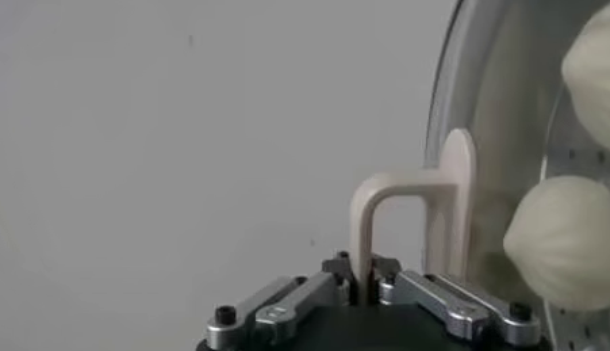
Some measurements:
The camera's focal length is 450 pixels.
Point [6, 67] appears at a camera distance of 510mm.
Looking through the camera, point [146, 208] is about 523mm away.
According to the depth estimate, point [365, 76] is 497mm from the camera.
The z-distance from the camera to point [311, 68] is 498mm.
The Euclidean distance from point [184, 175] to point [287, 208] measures 123mm.
